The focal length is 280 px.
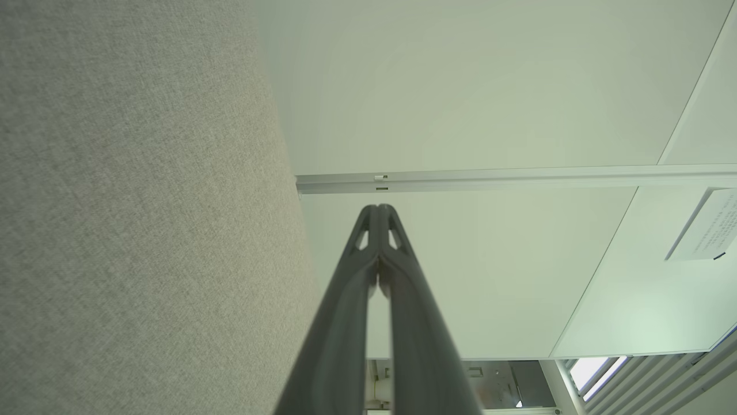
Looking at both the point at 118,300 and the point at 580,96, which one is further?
the point at 580,96

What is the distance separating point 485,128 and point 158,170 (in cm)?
60.9

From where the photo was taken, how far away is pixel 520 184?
683 mm

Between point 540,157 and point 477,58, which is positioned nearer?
point 477,58

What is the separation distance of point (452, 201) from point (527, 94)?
0.300 metres

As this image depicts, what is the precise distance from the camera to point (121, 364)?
0.139 m

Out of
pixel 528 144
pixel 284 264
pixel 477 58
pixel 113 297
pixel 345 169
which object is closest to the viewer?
pixel 113 297

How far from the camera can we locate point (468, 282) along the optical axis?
0.901m

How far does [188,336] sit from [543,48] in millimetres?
663

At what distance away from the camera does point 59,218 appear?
0.374 feet

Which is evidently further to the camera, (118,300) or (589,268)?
(589,268)

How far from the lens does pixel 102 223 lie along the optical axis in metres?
0.133

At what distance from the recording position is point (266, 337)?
11.65 inches

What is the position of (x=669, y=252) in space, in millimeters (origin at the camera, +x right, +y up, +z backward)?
(847, -150, -751)

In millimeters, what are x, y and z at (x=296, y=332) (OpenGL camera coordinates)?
(-100, -185, -386)

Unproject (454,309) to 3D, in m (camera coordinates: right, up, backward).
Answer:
(0.298, -0.386, -0.983)

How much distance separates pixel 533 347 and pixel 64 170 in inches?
53.36

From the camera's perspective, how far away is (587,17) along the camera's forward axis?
0.467 meters

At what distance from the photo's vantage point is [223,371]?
0.727 feet

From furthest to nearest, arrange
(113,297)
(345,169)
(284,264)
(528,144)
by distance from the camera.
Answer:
(345,169) > (528,144) > (284,264) > (113,297)

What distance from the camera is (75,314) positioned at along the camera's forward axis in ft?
0.391

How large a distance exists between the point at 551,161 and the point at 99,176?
757 mm

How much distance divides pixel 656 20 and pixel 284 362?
0.795 metres
